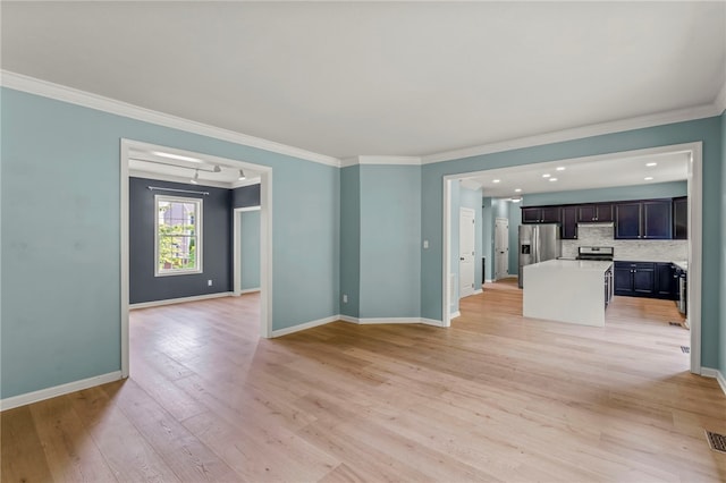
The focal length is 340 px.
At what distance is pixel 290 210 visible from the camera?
4887 millimetres

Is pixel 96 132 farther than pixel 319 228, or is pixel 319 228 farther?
pixel 319 228

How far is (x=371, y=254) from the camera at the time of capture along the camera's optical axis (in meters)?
5.36

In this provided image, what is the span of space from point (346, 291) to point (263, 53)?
12.7ft

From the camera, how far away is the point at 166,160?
565 cm

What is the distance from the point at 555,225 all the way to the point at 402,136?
6649 mm

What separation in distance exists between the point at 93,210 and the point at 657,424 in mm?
4945

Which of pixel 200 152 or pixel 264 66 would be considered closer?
pixel 264 66

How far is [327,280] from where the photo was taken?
5.45 meters

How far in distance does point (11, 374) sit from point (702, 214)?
6332 millimetres

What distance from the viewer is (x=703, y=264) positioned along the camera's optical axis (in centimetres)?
334

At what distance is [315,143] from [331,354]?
2755 millimetres

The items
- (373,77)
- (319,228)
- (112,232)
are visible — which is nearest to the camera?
(373,77)

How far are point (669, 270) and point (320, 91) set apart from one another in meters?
8.46

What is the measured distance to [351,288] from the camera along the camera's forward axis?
5480 millimetres

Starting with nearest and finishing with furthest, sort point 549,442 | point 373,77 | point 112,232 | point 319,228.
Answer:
point 549,442 < point 373,77 < point 112,232 < point 319,228

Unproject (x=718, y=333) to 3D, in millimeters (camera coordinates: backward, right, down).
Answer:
(-3258, 3436, 893)

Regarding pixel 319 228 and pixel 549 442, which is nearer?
pixel 549 442

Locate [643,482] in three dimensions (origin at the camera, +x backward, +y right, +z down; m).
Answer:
(-1.86, 1.55, 1.33)

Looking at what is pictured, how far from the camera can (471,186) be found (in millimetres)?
7992

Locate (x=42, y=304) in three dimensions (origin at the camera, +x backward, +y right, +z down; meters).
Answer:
(-2.83, -2.69, 0.53)

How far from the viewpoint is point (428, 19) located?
200cm

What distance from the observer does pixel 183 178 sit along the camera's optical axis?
711 centimetres
